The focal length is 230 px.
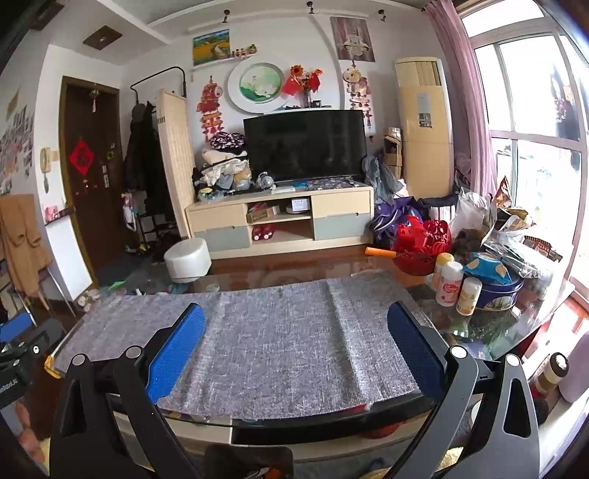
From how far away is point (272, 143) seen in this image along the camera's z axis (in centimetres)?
188.4

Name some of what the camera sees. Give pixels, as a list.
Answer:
- window (533, 147)

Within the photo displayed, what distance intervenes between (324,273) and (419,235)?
0.921 meters

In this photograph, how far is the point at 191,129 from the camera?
6.232ft

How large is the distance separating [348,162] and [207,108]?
1480mm

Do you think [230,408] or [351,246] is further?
[351,246]

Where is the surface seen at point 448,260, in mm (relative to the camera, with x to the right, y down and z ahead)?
(384, 45, 469)

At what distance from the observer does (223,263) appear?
1.755 m

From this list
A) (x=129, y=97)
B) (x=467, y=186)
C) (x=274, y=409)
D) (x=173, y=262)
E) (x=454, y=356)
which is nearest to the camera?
(x=454, y=356)

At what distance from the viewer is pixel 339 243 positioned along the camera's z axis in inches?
70.49

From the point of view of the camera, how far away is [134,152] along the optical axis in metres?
1.676

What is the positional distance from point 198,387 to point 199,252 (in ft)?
4.061

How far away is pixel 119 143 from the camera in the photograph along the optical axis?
181.0 centimetres

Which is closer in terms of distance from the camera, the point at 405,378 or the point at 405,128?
the point at 405,378

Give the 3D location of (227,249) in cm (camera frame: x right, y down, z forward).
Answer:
(-54.4, 5.7, 179.9)

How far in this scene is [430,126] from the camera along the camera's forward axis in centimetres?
149.5

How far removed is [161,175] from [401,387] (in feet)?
7.622

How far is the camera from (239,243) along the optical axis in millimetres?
1793
